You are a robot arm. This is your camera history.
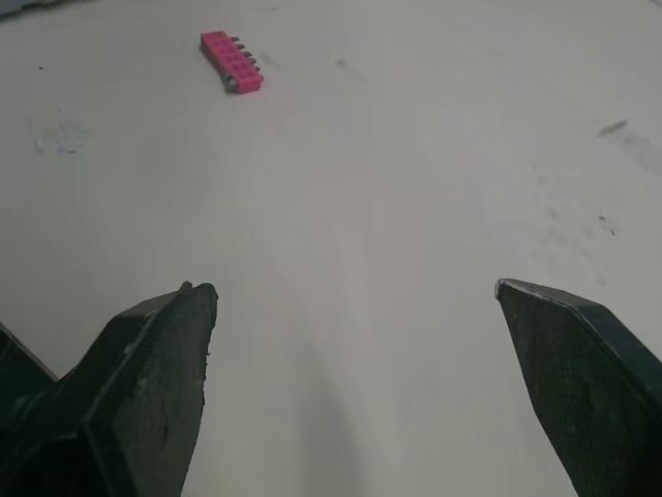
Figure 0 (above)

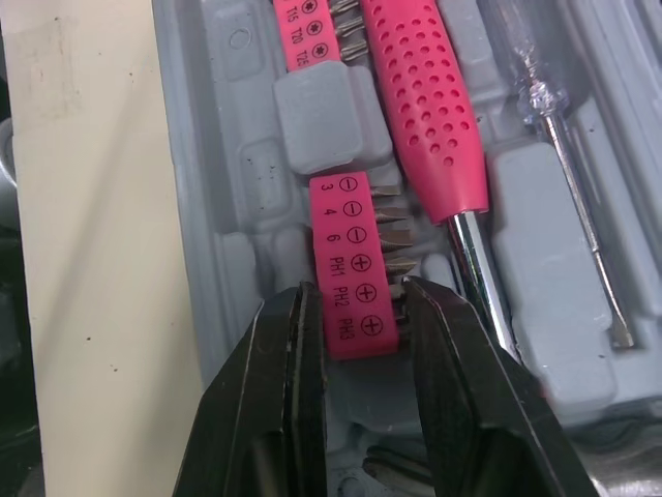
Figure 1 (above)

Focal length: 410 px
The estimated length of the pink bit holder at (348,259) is 4.7 cm.
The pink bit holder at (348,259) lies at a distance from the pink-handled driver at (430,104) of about 4.5 cm.
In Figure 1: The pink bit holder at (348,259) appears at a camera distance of 10.2 cm.
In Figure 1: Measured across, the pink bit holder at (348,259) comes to 1.7 cm.
